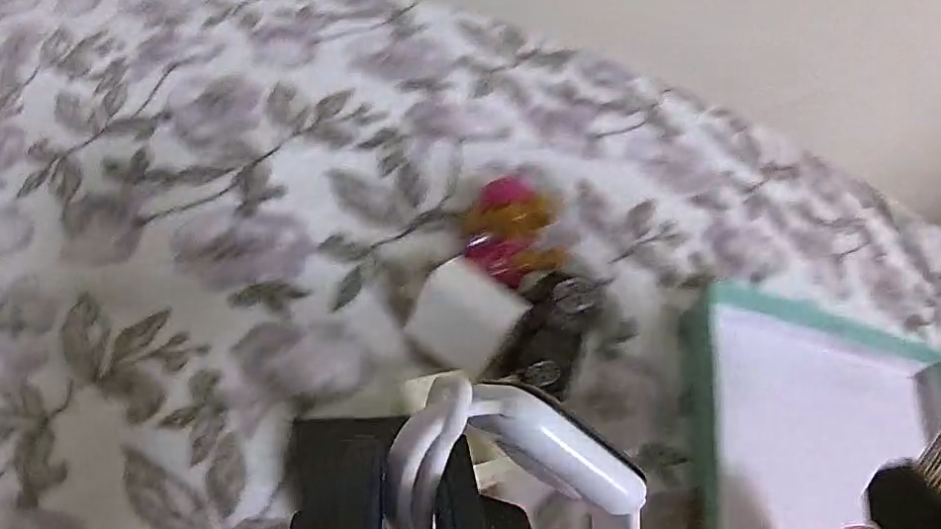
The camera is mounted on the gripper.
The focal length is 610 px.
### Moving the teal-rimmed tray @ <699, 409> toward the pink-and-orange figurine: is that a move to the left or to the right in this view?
Left

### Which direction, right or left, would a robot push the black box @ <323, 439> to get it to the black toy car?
Right

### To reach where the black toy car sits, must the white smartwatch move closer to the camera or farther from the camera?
Farther

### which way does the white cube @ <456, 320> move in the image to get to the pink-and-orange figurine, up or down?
Up

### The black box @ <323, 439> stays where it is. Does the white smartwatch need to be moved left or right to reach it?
Left

